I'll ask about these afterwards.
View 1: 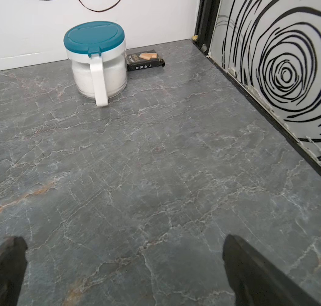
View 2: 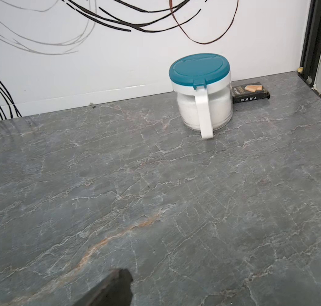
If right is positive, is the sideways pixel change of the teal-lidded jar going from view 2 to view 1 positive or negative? negative
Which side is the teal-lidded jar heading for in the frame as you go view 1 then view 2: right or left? right
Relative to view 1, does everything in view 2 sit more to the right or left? right
